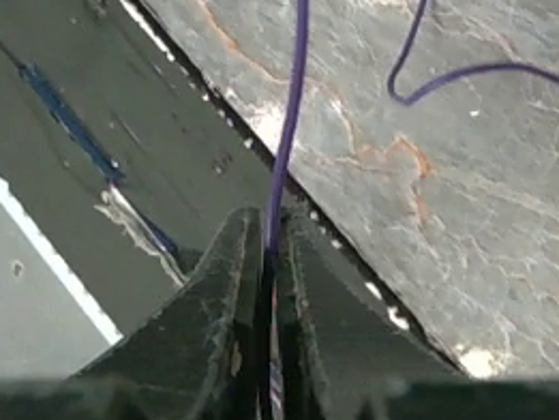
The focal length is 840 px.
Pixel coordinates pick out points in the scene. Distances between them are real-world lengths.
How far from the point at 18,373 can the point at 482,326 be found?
0.243m

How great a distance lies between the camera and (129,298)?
336 millimetres

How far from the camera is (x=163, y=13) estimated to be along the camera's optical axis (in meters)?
0.278

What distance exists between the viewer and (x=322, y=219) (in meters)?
0.271

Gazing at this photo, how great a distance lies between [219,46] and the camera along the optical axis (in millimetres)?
270

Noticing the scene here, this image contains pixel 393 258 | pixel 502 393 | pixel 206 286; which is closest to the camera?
pixel 502 393

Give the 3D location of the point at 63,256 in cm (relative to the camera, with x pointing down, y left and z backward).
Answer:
(1.9, 9.0, -35.0)

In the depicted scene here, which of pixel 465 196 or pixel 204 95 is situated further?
pixel 204 95

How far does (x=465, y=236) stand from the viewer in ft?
0.799

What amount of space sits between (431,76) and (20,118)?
0.596 feet

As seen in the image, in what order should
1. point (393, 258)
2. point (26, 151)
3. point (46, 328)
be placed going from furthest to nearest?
point (46, 328) → point (26, 151) → point (393, 258)

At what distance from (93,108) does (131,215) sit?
0.043 meters

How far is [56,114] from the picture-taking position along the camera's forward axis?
322 millimetres

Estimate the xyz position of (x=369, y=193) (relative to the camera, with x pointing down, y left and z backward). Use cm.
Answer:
(-0.5, -2.7, -25.7)

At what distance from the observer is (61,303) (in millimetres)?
364

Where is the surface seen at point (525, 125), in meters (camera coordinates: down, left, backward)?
(-0.023, -0.065, -0.221)

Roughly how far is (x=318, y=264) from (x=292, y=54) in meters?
0.147

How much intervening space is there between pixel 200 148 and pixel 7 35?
0.326 feet

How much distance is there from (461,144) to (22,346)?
0.247 metres

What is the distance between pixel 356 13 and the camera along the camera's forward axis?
0.237 m

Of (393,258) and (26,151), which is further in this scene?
(26,151)

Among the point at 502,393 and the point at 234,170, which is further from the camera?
the point at 234,170

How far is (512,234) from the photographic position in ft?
0.770
